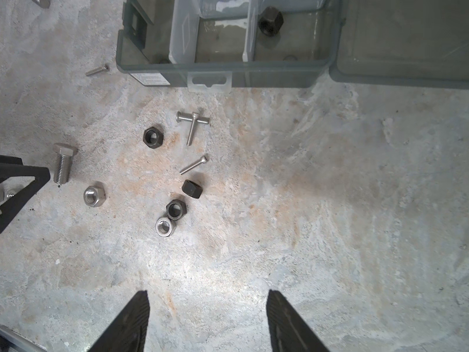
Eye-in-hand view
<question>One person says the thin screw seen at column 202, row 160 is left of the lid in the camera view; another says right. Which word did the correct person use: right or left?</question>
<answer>Left</answer>
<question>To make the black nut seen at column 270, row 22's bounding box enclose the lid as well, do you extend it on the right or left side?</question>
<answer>Right</answer>
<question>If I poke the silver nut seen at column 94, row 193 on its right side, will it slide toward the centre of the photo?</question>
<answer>No</answer>
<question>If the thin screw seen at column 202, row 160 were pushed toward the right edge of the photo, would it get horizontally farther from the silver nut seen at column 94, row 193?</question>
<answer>Yes</answer>
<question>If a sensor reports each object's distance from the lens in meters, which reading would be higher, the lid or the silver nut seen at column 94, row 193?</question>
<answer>The silver nut</answer>
